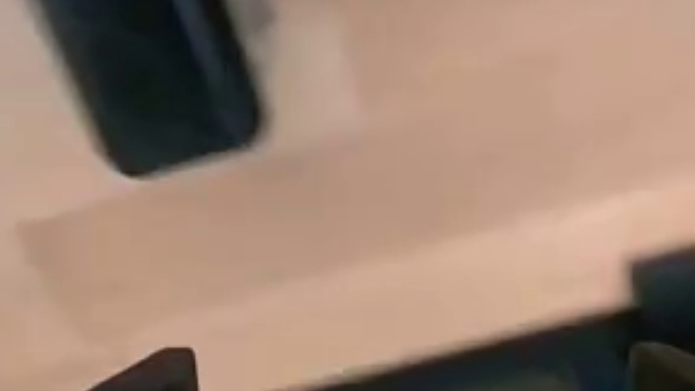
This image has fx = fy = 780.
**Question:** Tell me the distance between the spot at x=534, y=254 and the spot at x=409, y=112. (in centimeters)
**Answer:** 6.7 cm.

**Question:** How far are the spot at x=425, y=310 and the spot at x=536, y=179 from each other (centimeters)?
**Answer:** 5.8 cm.

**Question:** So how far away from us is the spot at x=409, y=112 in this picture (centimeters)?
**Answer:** 23.0 cm.

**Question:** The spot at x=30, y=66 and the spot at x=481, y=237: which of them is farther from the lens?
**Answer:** The spot at x=481, y=237.

